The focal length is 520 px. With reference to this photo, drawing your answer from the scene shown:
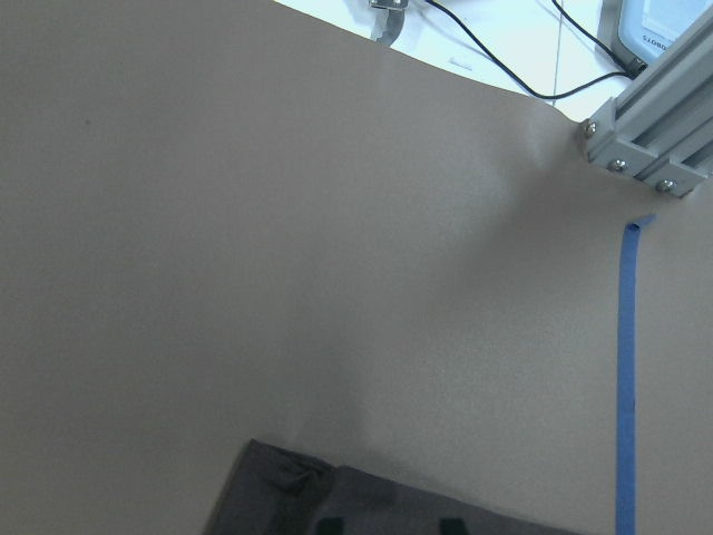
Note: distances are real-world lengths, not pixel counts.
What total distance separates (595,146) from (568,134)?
19mm

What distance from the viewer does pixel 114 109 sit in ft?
0.783

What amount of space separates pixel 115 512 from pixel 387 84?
23.9 cm

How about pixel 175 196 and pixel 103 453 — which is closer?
pixel 103 453

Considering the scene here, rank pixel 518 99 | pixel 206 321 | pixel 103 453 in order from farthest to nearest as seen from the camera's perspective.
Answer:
pixel 518 99
pixel 206 321
pixel 103 453

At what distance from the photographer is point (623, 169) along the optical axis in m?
0.298

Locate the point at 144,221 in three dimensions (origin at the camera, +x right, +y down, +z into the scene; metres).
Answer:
(-0.091, -0.021, 0.222)

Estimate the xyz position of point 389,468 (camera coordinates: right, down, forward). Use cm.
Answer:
(1.3, 7.9, 20.8)

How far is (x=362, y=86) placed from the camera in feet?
0.931

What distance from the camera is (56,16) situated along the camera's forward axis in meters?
0.250

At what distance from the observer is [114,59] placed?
0.818 ft

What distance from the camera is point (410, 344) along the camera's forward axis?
0.231 metres

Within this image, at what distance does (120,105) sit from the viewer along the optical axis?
0.789ft

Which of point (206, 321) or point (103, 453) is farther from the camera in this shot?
point (206, 321)

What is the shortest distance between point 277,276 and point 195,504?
0.094 m

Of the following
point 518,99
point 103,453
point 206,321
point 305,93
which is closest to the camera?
point 103,453

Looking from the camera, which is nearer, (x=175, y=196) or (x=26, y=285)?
(x=26, y=285)

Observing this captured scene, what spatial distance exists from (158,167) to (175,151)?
1.2cm

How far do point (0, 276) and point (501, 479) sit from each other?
0.709ft

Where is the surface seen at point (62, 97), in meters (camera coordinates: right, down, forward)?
(-0.133, -0.079, 0.234)

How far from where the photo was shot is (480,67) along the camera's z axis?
0.473 meters

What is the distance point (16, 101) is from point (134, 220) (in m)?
0.077

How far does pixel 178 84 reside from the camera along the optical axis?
0.831 ft
